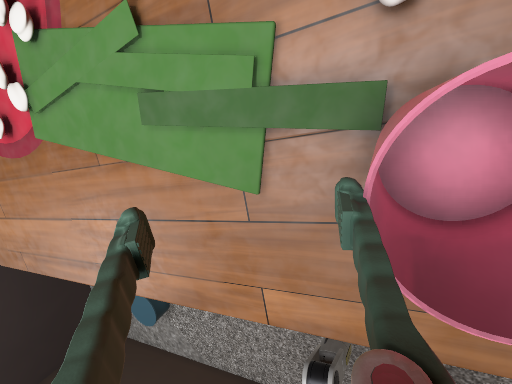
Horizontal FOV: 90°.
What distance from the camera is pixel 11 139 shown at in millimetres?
655

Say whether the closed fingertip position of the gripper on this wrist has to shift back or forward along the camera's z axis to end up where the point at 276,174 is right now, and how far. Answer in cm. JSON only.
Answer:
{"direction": "forward", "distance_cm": 18.4}

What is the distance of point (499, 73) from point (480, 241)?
0.14 metres

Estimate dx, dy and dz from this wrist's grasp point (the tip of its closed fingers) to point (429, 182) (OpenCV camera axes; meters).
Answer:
(0.196, -0.025, 0.099)

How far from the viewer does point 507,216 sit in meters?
0.24

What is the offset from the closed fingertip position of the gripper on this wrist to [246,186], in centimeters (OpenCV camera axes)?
(-0.5, -2.2, 20.2)

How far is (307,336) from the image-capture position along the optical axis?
53.83 inches

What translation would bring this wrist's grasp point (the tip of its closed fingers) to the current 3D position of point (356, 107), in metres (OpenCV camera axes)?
(0.119, -0.106, 0.102)

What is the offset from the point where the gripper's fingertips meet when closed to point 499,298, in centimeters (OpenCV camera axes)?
(16.7, 5.5, -1.0)

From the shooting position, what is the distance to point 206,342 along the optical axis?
1775 millimetres

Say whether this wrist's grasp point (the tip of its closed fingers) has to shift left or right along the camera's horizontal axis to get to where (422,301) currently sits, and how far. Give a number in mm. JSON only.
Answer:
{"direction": "right", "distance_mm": 109}

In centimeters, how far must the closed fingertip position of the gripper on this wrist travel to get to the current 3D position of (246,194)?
21.6

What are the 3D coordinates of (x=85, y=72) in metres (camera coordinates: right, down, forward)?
(-0.298, -0.209, 0.447)

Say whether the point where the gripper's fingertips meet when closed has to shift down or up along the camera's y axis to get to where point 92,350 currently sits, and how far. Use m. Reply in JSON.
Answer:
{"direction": "down", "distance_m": 0.036}

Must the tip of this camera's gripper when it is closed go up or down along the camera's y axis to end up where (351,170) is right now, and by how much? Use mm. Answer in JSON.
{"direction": "up", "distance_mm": 41}

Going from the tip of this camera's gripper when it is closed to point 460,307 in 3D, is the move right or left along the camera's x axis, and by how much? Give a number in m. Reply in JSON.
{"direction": "right", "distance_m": 0.137}

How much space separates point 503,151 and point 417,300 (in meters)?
0.19

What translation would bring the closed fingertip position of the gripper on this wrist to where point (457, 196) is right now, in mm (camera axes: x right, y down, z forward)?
(221, -10, 92)

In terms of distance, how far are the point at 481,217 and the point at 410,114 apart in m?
0.22

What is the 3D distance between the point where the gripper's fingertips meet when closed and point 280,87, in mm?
196
